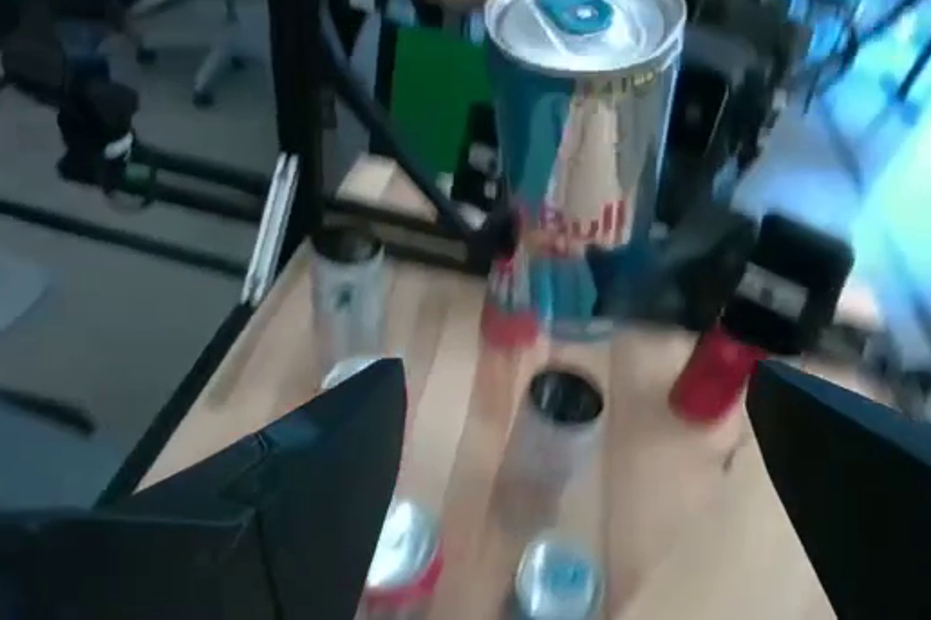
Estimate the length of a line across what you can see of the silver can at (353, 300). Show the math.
Actual size ≈ 5.4 cm
Endpoints: (313, 300), (382, 300)
Size in pixels = 382 − 313 = 69 px
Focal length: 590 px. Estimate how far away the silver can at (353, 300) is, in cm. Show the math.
Depth = focal length × actual size / size in pixels = 590 × 5.4 / 69 = 46.2 cm
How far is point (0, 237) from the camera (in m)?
1.618
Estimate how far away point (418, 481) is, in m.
0.501
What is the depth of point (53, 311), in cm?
148.3
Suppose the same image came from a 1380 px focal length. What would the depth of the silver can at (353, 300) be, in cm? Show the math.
Depth = focal length × actual size / size in pixels = 1380 × 5.4 / 69 = 108.0 cm
